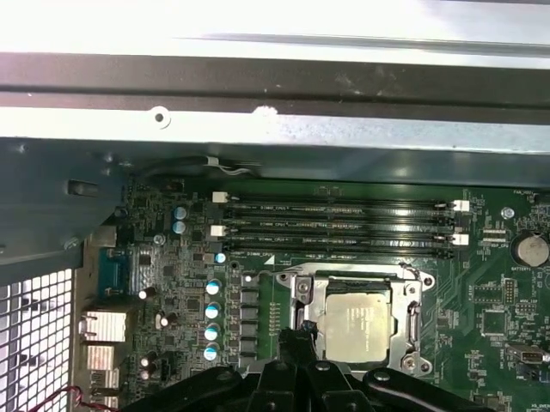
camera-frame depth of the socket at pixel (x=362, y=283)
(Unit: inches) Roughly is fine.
9
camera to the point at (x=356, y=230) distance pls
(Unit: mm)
222
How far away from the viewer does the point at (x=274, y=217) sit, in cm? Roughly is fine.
22
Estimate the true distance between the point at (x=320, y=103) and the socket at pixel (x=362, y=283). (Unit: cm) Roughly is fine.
17
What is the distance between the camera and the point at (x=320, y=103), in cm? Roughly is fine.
7
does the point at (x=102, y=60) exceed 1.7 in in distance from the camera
yes
